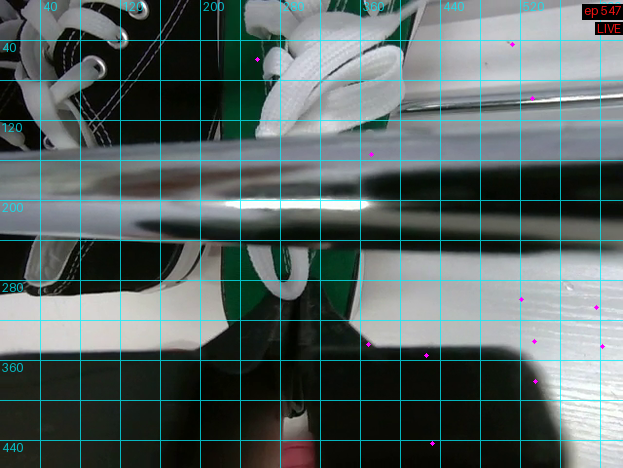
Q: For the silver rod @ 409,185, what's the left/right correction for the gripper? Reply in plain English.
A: The lateral offset of the silver rod @ 409,185 from the gripper fingertips is 19 mm to the right.
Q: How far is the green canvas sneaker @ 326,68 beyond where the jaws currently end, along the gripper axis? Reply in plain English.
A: To be level with the green canvas sneaker @ 326,68, the gripper must still advance 18 mm.
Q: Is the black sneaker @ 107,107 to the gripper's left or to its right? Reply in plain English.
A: In this image, the black sneaker @ 107,107 sits on the gripper's left.
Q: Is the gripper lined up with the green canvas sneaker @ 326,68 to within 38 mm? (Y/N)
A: N.
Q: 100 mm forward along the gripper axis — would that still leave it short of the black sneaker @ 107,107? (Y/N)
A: N.
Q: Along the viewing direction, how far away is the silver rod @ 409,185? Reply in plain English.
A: The silver rod @ 409,185 appears at a camera distance of 52 mm.
